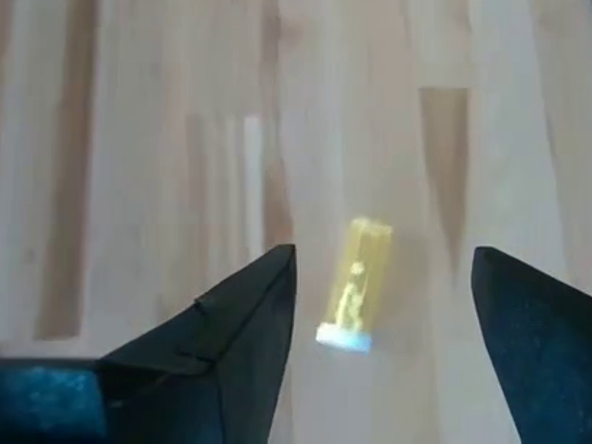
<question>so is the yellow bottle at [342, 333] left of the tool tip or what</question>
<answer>Yes</answer>
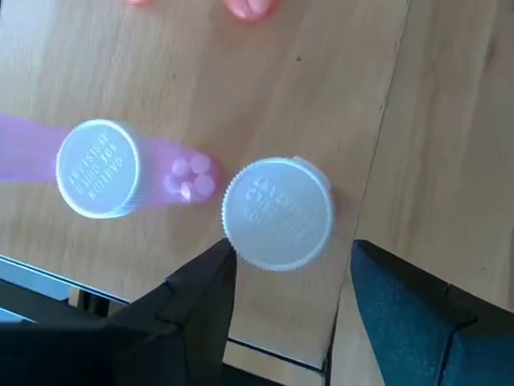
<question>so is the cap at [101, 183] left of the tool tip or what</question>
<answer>Yes</answer>
